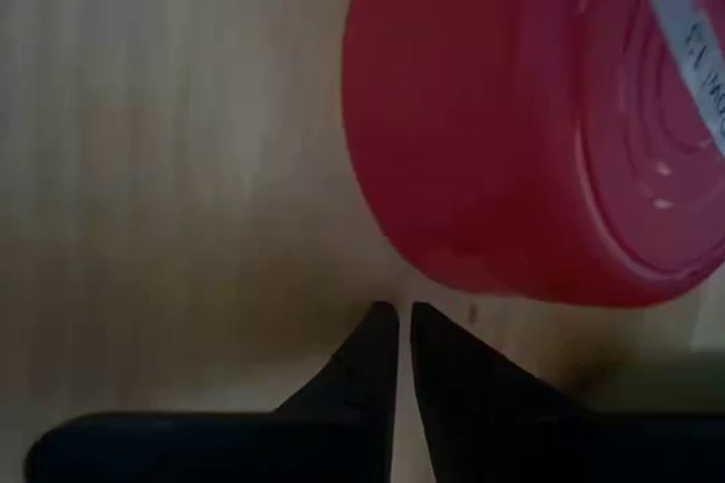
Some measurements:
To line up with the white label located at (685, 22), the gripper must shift right.
